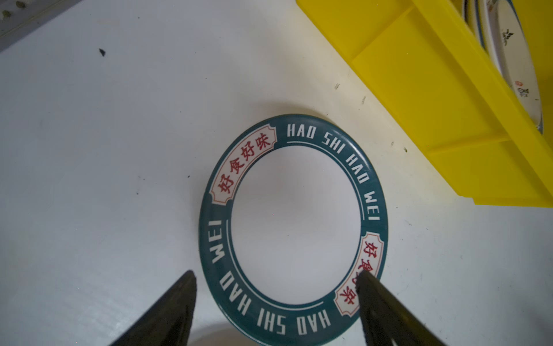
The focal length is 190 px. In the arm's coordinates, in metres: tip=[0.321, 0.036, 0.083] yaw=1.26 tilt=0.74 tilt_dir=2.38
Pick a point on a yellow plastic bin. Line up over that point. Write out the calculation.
Yellow plastic bin: at (433, 99)
Where the gripper would land: (242, 253)
Error right in the picture ≈ 0.184 m
Error up in the picture ≈ 0.136 m
Picture right, in the arm's axes = (cos(yaw), sin(yaw)) = (cos(1.26), sin(1.26)) = (0.306, 0.952)
Picture up, in the arm's axes = (-sin(yaw), cos(yaw)) = (-0.952, 0.306)
Move = error right * picture right + error up * picture up = 0.184 * (0.306, 0.952) + 0.136 * (-0.952, 0.306) = (-0.073, 0.217) m
Target = tip + move = (0.321, 0.036) + (-0.073, 0.217) = (0.248, 0.253) m
Distance to move = sqrt((-0.073)^2 + 0.217^2) = 0.229 m
Already lined up (within 0.02 m)? 0.229 >= 0.02, so no
